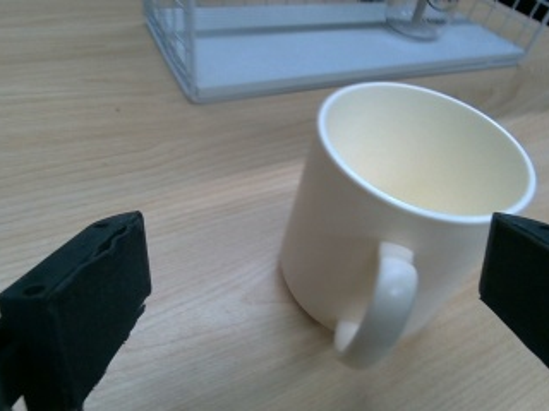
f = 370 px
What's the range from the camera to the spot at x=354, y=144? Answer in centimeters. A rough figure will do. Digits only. 18
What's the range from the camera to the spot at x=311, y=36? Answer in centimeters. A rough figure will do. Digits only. 37
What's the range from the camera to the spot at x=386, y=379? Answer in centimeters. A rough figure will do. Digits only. 17
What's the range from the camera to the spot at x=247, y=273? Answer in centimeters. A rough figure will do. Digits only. 20
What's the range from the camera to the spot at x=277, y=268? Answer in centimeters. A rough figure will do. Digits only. 20
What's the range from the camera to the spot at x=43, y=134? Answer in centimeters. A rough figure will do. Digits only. 25
